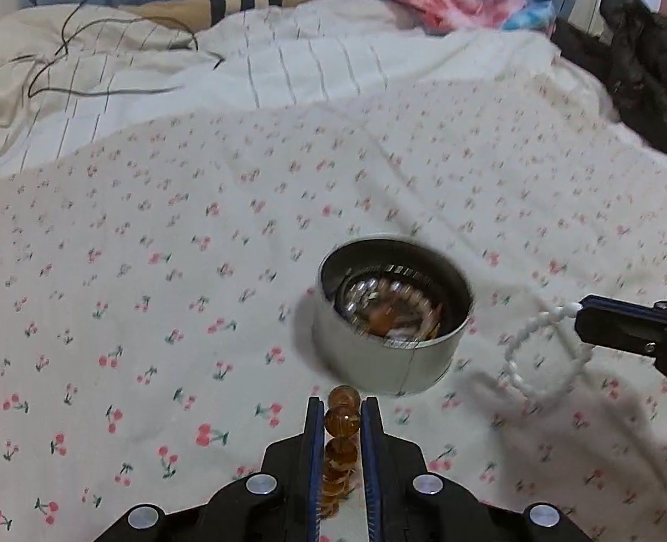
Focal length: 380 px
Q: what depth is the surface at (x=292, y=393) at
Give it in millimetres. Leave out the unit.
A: 215
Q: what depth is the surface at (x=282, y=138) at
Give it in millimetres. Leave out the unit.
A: 417
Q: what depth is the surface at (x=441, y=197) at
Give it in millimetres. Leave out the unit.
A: 365
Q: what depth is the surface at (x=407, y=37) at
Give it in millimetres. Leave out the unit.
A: 649
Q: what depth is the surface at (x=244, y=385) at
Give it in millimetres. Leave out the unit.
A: 215
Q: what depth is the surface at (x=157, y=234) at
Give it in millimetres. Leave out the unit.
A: 295
